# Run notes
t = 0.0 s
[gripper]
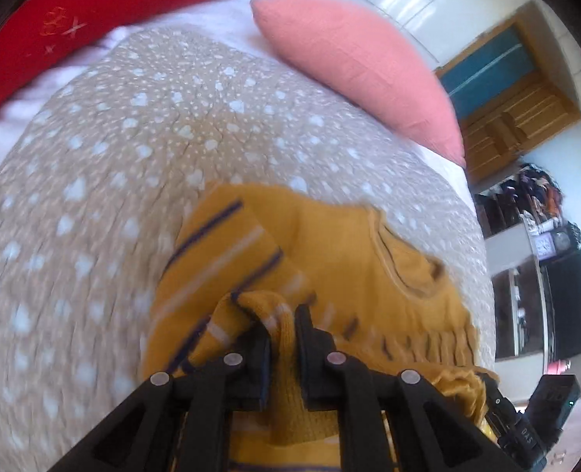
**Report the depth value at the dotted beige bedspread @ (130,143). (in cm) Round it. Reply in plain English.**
The z-distance from the camera to the dotted beige bedspread @ (130,143) is 14 cm.

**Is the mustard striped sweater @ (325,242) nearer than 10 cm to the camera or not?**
No.

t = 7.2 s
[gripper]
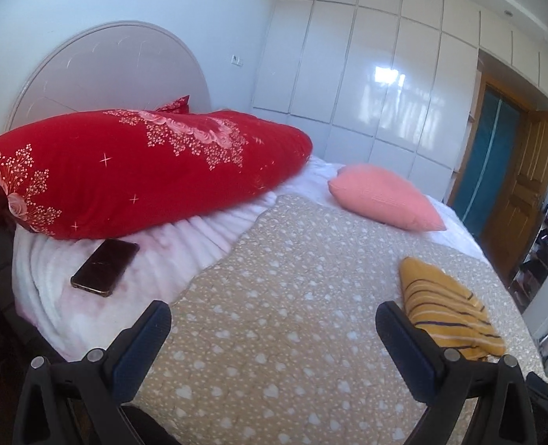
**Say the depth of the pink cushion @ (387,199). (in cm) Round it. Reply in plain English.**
In this image, the depth of the pink cushion @ (387,199) is roughly 69 cm.

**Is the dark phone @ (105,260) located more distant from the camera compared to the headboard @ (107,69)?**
No.

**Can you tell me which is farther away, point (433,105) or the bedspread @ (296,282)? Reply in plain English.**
Comparing point (433,105) with the bedspread @ (296,282), the object at greater depth is point (433,105).

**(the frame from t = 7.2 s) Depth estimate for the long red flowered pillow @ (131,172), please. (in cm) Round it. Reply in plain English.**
The distance between the lens and the long red flowered pillow @ (131,172) is 36 cm.

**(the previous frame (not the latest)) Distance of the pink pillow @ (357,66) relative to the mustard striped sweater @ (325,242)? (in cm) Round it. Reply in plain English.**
The Euclidean distance from the mustard striped sweater @ (325,242) to the pink pillow @ (357,66) measures 24 cm.

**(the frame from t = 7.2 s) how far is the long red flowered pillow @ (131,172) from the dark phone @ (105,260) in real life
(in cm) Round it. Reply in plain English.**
The Euclidean distance from the dark phone @ (105,260) to the long red flowered pillow @ (131,172) measures 16 cm.

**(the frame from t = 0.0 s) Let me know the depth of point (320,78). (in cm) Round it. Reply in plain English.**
Relative to the camera, point (320,78) sits at a depth of 29 cm.

